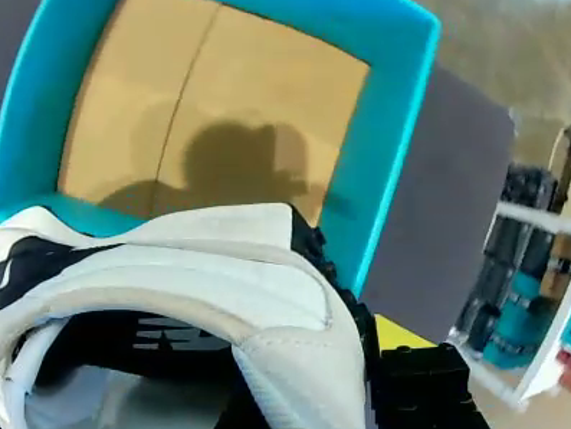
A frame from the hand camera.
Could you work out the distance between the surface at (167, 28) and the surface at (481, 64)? 62.3 inches
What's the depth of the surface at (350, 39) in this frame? 12.1 inches
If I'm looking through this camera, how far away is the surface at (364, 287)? 16.6 inches
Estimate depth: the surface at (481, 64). 47.6 inches
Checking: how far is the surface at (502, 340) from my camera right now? 39.1 inches
